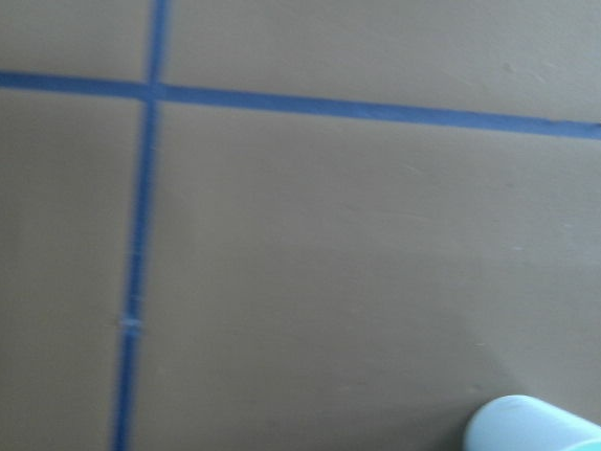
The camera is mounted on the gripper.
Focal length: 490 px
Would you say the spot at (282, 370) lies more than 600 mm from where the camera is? no
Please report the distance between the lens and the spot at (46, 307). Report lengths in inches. about 11.0 in
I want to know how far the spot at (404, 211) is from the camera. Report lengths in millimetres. about 291 mm
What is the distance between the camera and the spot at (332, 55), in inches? about 11.3 in
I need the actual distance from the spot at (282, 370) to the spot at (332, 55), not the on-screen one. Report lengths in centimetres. about 18.8 cm
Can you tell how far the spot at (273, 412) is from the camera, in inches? about 11.3 in
